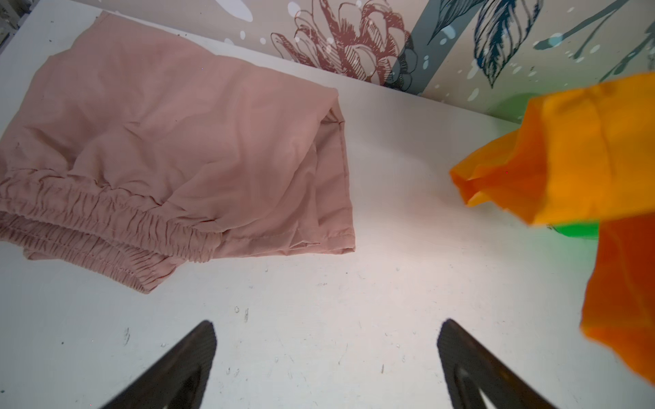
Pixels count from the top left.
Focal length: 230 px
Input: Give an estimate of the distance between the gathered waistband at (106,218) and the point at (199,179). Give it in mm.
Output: ~76 millimetres
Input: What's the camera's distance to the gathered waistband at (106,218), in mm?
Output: ~193 millimetres
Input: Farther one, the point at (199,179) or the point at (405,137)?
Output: the point at (405,137)
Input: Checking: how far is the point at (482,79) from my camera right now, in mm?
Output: ~458 millimetres
